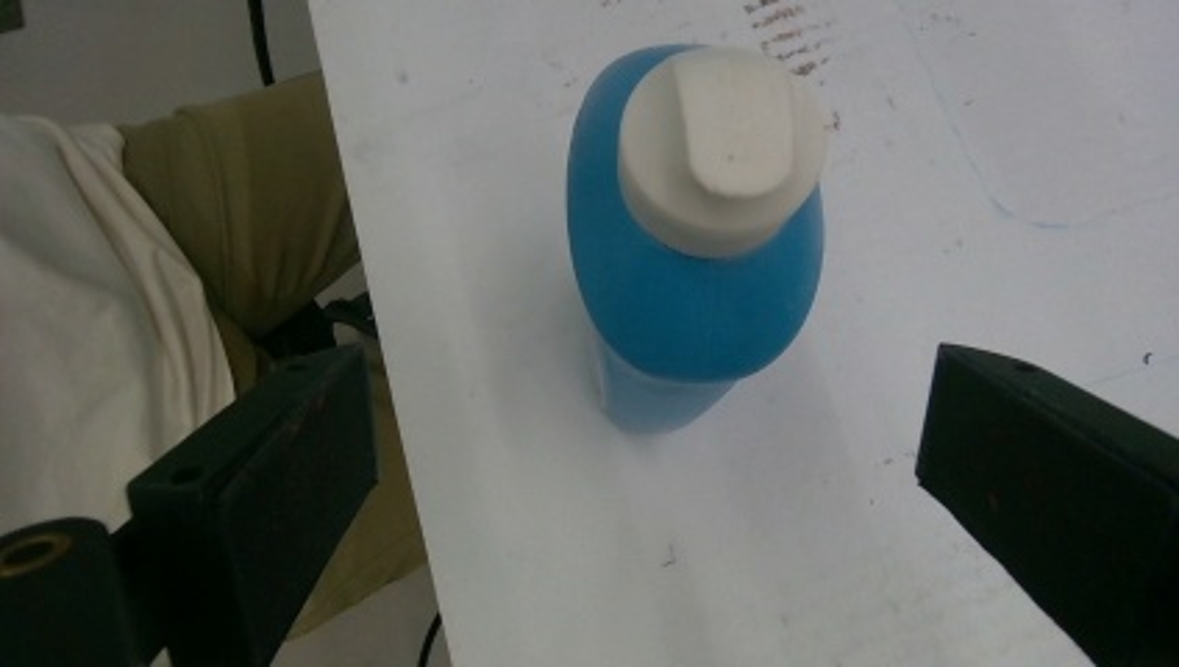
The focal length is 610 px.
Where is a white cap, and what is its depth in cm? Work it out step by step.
Position in the image: (721, 143)
Endpoints: (722, 48), (722, 257)
Apparent size = 257 - 48 = 209 px
Real size ≈ 3.3 cm
Depth = focal length · real size / apparent size = 610 · 3.3 / 209 = 9.6 cm
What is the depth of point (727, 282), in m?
0.110
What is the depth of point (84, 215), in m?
0.363
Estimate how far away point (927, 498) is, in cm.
26.3
